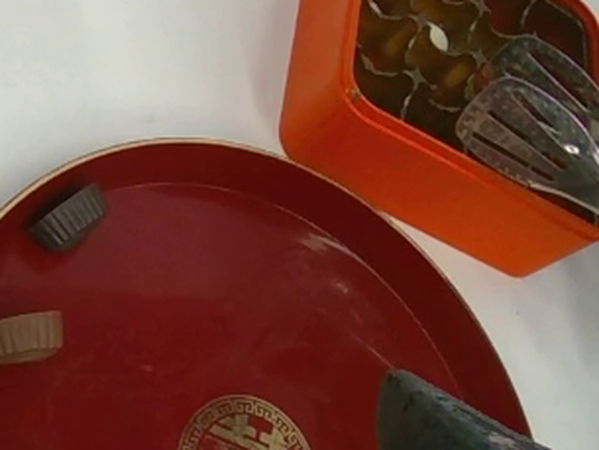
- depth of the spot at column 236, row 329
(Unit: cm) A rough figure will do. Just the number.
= 39
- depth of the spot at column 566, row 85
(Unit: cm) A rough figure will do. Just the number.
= 45
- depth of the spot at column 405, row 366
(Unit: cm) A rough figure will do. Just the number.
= 44
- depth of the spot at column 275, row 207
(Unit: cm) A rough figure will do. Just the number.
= 43
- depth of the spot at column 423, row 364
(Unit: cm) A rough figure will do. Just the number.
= 45
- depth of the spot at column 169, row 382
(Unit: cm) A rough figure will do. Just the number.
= 35
